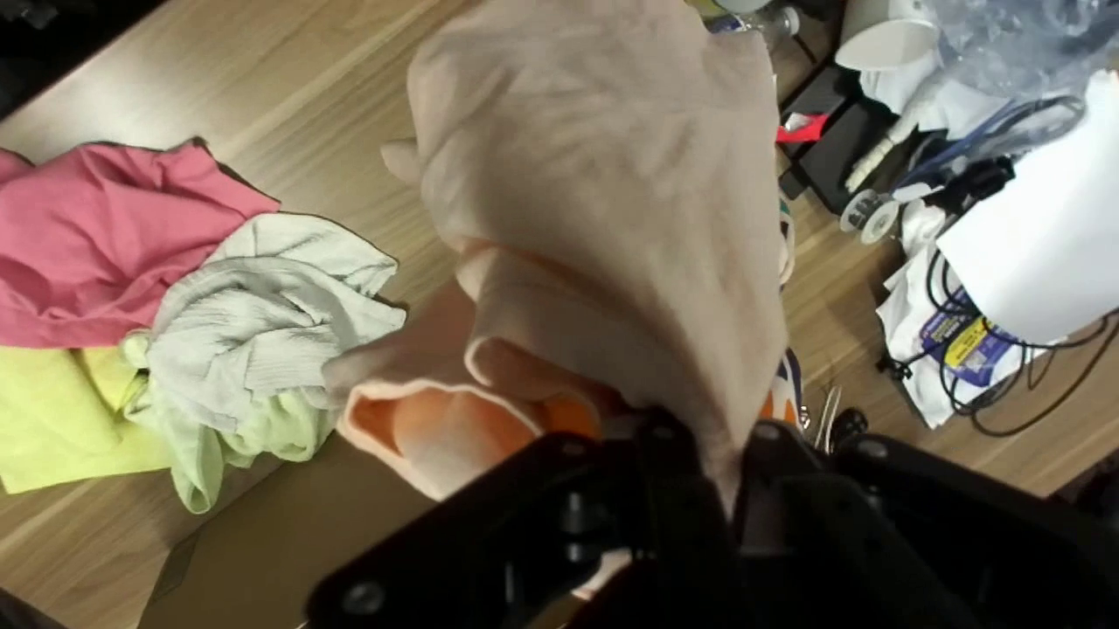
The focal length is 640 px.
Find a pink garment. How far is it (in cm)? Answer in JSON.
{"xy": [118, 215], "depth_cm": 54.2}
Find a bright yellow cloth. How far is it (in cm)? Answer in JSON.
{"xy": [67, 438], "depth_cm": 58.2}
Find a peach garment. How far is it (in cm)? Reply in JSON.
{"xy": [499, 359], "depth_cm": 15.4}
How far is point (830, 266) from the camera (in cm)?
77.5
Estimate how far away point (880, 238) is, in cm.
77.3
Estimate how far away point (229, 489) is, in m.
0.686
